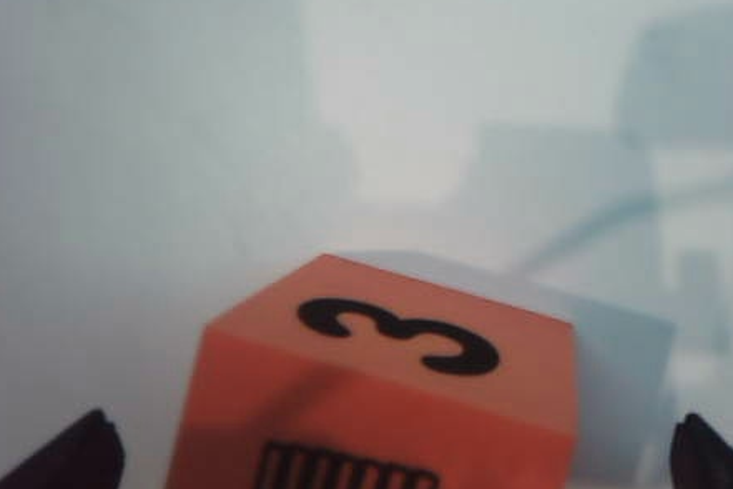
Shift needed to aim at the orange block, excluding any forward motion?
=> 0.002 meters to the left, 0.003 meters up
